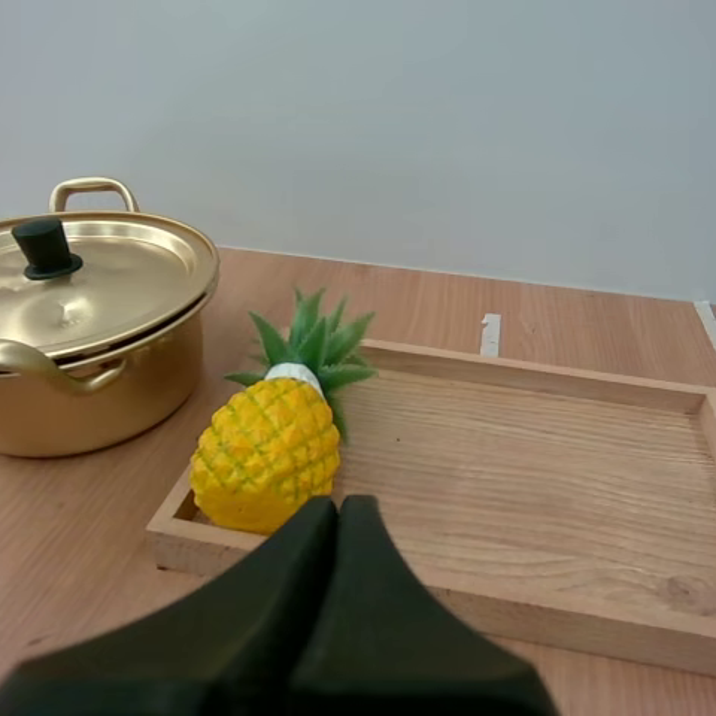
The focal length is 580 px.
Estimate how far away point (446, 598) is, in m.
0.22
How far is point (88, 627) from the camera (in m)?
0.23
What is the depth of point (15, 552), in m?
0.25
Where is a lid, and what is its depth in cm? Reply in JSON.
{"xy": [3, 279], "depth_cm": 29.4}
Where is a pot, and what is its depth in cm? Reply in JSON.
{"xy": [63, 313], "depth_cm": 27.4}
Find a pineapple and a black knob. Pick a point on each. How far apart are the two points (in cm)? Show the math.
Pineapple: at (269, 451), depth ≈ 21.9 cm
Black knob: at (42, 242), depth ≈ 28.4 cm
Gap in the image plane ≈ 15.9 cm
Depth gap = 28.4 - 21.9 = 6.5 cm
Straight-line distance = √(gap in the image plane² + depth gap²) = √(15.9² + 6.5²) = 17.2 cm
